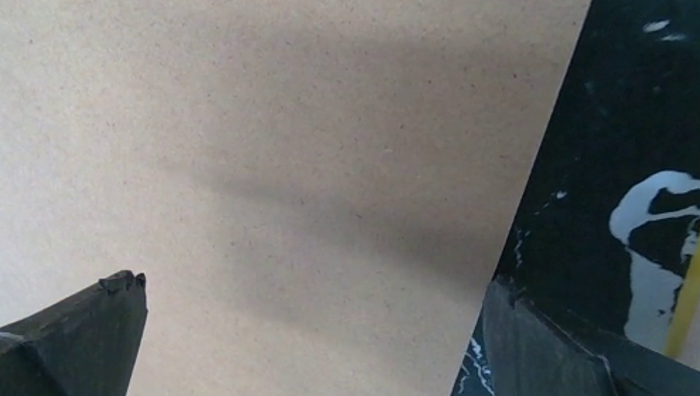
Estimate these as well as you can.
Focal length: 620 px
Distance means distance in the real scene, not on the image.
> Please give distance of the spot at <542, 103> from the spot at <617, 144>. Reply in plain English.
They're about 16mm apart.
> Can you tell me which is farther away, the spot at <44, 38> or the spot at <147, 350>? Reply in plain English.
The spot at <147, 350> is further away.
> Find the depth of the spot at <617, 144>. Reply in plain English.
About 118mm from the camera.
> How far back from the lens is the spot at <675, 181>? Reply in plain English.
I'd estimate 117mm.
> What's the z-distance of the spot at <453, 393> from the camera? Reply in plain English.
Its depth is about 178mm.
